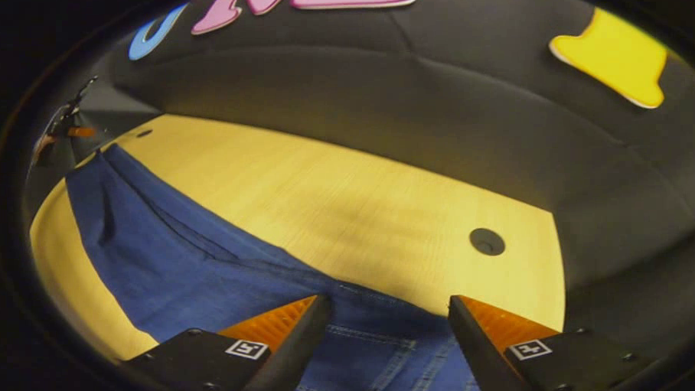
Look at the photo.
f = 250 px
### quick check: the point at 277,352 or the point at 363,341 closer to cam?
The point at 277,352

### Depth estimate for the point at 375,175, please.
Around 36.8 centimeters

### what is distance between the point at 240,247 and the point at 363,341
Around 17.4 centimeters

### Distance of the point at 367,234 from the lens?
Around 28.4 centimeters

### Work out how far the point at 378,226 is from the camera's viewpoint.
Around 29.3 centimeters

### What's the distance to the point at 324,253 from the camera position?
Around 26.1 centimeters

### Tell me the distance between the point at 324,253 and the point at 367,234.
Around 5.8 centimeters

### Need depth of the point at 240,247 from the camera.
Around 25.6 centimeters

